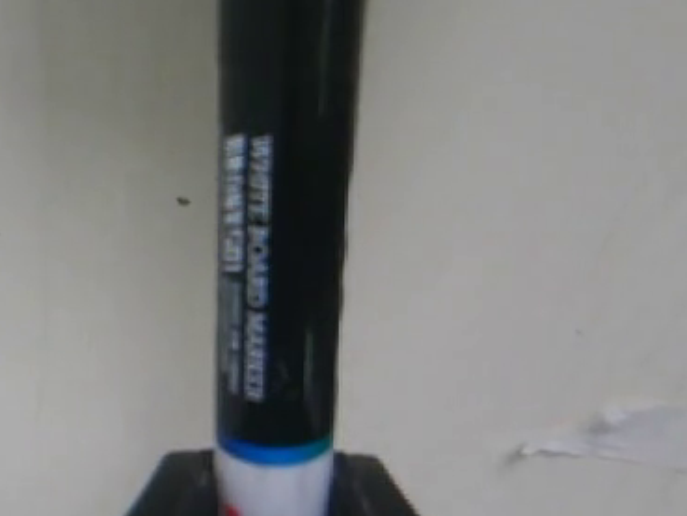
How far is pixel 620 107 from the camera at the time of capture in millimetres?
151

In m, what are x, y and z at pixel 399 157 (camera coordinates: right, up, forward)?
(0.009, 0.017, 0.155)

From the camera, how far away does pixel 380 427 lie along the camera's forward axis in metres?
0.20

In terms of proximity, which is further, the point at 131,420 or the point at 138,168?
the point at 131,420

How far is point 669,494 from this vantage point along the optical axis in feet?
0.70

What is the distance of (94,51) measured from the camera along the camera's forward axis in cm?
14.1

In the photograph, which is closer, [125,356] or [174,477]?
[174,477]

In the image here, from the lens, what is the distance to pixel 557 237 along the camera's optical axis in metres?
0.17

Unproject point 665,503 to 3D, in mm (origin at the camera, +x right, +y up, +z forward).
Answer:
(73, -56, 216)

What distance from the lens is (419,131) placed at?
0.500ft

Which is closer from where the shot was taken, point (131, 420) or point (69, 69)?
point (69, 69)

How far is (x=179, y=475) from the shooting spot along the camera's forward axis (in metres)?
0.10

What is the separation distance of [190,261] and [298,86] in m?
0.08

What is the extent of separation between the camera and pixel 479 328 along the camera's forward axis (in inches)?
7.08

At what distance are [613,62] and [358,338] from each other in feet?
0.22

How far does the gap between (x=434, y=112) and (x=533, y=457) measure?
90 millimetres

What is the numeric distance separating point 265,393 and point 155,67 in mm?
67

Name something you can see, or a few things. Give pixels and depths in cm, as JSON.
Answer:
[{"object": "marker", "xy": [291, 209], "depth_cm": 9.1}, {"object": "white scuff", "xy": [646, 434], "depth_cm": 20.1}]
